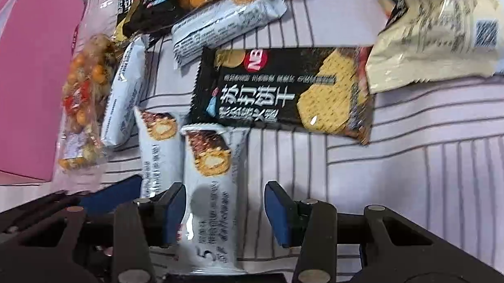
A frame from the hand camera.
Operator: Scanning the photo from its right edge to its left, does the centre come before or after the black cracker packet near [156, 10]?
A: after B: before
Robot: B
Operator: With y growing downward, would a filter keeping objects whose y is greater than the y of the small white packet near [129, 78] keep the black cracker packet near [156, 10]?
A: yes B: no
Robot: B
